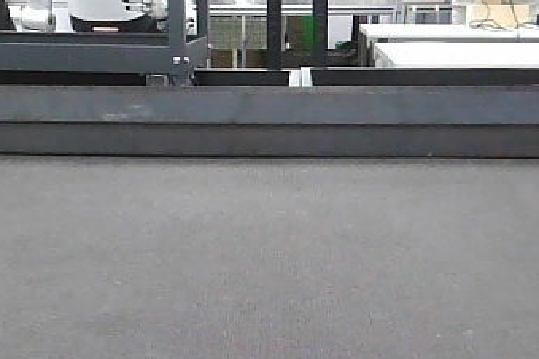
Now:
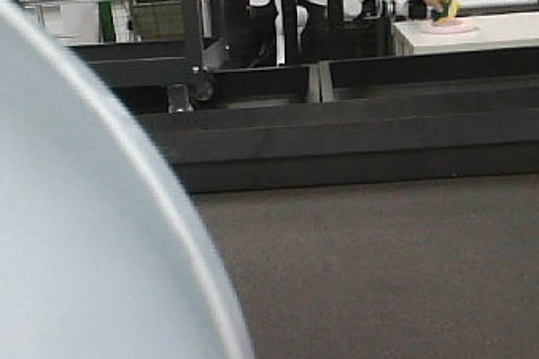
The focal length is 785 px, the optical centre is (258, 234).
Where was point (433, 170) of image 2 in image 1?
[409, 147]
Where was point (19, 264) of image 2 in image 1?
out of view
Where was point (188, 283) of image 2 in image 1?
moved
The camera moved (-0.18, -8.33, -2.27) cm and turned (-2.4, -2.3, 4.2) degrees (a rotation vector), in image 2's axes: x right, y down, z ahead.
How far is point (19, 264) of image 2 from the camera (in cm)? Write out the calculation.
Match in image 1: out of view, so can't triangulate
Estimated depth: about 14.3 cm
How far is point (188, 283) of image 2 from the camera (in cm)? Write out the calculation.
Match in image 1: it moved, so can't triangulate
Estimated depth: about 13.1 cm
